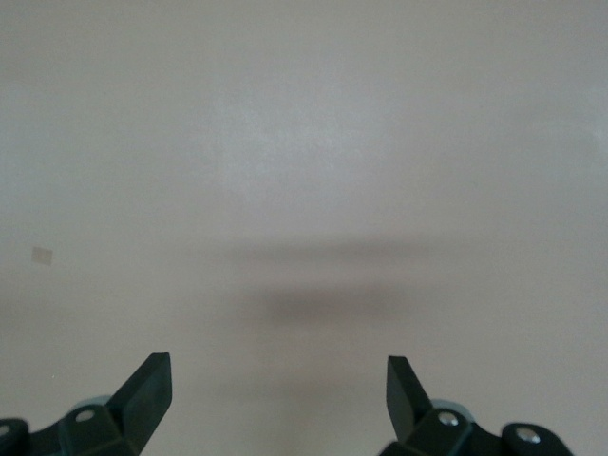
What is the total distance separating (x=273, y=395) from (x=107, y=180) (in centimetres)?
41.6

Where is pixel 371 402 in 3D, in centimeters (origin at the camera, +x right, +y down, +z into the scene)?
(10.5, 27.6, 58.4)

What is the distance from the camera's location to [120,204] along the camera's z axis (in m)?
0.546

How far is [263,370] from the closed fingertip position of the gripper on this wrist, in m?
0.447

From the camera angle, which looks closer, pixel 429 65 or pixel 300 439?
pixel 429 65

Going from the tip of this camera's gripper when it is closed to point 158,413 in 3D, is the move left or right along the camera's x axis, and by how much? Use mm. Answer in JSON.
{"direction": "left", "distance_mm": 45}

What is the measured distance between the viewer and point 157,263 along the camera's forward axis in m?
0.556

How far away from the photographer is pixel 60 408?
58.3cm

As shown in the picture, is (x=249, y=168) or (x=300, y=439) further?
(x=300, y=439)

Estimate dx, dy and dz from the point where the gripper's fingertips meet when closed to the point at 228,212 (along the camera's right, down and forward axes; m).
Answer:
(-0.105, -0.085, 0.383)

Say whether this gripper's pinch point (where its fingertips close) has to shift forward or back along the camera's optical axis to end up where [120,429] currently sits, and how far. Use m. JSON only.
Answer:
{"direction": "back", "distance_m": 0.052}

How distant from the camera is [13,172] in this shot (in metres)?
0.540

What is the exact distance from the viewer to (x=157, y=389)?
0.136 meters

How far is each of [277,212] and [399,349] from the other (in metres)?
0.285

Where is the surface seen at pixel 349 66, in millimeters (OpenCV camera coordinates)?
(61, -234, 524)

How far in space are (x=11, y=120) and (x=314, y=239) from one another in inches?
18.74

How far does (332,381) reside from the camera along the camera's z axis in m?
0.579

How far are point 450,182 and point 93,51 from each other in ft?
1.809

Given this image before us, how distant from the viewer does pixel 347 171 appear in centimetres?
54.1

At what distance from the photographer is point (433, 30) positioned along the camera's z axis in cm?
51.9

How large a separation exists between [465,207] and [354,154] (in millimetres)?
184

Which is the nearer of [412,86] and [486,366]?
[412,86]

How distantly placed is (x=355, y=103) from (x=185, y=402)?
0.532 meters

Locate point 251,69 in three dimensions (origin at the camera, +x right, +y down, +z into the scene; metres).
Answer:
(-0.079, -0.229, 0.524)

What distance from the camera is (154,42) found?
20.45 inches
